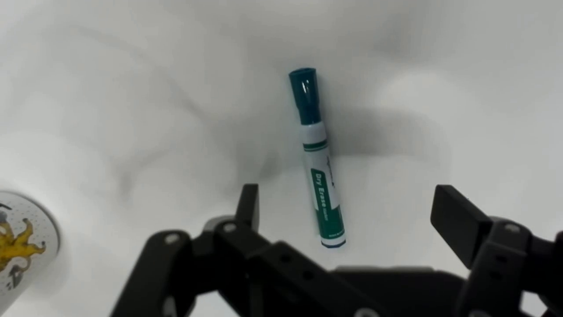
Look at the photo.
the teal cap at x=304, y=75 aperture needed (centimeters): 1.6
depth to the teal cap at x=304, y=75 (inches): 8.2
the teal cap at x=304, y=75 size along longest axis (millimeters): 37
